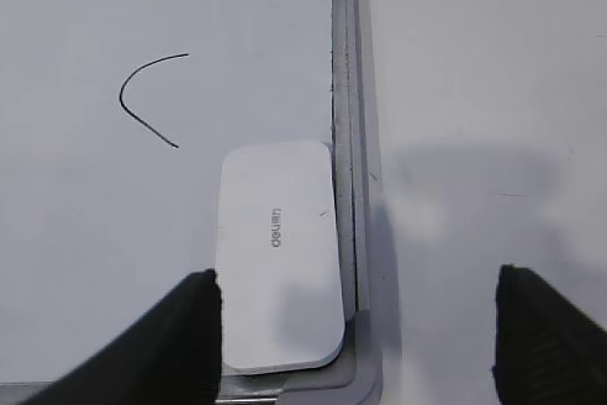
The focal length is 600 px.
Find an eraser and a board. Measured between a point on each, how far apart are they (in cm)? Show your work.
Eraser: at (278, 259), depth ≈ 29.4 cm
Board: at (348, 93), depth ≈ 40.1 cm
Offset across the image ≈ 10.1 cm
Depth offset = 40.1 - 29.4 = 10.7 cm
Total distance = sqrt(offset across the image^2 + depth offset^2) = sqrt(10.1^2 + 10.7^2) = 14.7 cm
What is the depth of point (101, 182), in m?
0.363
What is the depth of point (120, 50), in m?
0.432
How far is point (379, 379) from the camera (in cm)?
29.4
